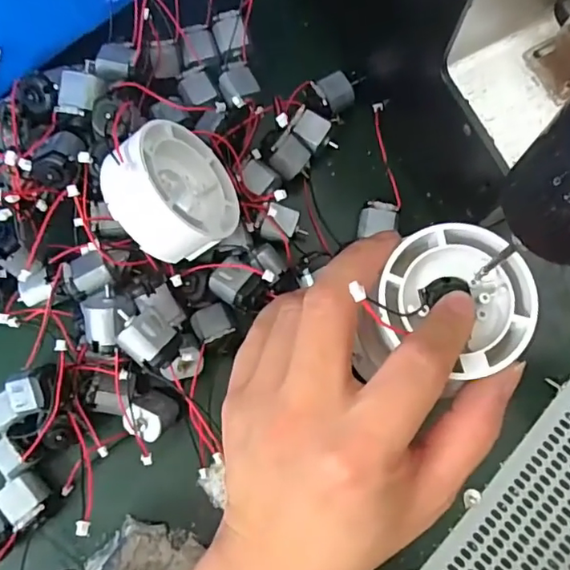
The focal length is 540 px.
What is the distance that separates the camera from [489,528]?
0.802ft

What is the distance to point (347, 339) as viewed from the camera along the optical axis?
17.2 cm

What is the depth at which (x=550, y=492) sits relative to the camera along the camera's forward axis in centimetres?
24.6

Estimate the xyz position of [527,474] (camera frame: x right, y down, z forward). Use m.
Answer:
(0.114, 0.089, 0.249)

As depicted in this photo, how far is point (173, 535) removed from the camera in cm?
24.9

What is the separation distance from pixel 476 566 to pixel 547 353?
0.10 m

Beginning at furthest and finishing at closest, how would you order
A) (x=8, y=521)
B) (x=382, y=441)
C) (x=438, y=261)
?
(x=8, y=521) → (x=438, y=261) → (x=382, y=441)

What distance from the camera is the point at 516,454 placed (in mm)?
251

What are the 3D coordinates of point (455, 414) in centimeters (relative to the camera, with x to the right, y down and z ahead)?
(5.7, 4.4, 17.9)

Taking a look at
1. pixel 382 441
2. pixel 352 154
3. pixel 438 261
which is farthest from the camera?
pixel 352 154

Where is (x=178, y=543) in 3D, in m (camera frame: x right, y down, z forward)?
(-0.049, 0.119, 0.249)

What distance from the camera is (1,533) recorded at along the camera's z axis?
0.23 metres

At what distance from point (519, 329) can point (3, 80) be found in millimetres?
250

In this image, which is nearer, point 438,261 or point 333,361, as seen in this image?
point 333,361

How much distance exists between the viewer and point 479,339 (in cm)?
18.9

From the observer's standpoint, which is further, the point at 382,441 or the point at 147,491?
the point at 147,491

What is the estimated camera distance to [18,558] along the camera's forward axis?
23.5 cm

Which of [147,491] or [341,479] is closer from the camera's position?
[341,479]

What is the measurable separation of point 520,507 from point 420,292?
0.13 meters

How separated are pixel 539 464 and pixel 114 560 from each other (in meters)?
0.20

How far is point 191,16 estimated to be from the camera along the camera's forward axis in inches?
11.10

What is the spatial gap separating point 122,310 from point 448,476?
138 millimetres

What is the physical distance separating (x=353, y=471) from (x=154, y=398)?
0.397 feet
